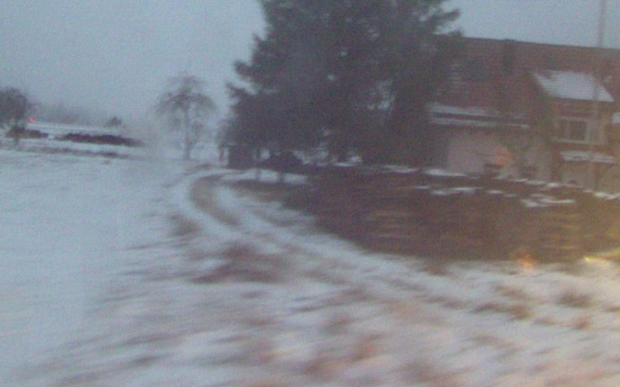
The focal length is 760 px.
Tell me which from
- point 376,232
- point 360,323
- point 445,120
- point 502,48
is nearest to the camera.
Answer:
point 360,323

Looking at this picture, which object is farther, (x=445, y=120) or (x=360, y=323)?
(x=445, y=120)

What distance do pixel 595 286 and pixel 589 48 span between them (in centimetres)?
3152

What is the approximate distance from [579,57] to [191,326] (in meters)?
39.0

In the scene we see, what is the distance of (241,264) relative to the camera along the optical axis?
11.5 meters

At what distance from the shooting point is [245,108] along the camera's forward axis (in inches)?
1462

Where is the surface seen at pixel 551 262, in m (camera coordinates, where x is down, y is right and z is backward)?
(1.54, 5.48, -18.62)

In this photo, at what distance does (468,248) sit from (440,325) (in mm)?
8699

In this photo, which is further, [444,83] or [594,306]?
[444,83]

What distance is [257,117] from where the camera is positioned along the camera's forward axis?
39.8 meters

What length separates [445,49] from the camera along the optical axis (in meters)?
36.7

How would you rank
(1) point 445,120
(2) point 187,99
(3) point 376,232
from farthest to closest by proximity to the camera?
(2) point 187,99 > (1) point 445,120 > (3) point 376,232

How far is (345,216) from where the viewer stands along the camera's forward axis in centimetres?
2025

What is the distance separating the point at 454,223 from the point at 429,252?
34.9 inches

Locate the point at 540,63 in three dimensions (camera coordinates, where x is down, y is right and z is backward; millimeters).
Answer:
(-6563, 11875, -42466)

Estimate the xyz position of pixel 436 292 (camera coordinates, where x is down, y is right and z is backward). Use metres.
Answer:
(1.54, 1.99, -12.69)

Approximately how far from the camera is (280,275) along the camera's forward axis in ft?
38.0

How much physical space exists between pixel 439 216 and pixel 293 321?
930 centimetres

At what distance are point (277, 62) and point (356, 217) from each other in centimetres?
1848

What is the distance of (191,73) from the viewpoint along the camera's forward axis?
6119 centimetres

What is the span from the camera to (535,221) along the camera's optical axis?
740 inches

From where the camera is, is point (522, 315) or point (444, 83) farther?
point (444, 83)

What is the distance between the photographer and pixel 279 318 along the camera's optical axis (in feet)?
31.0
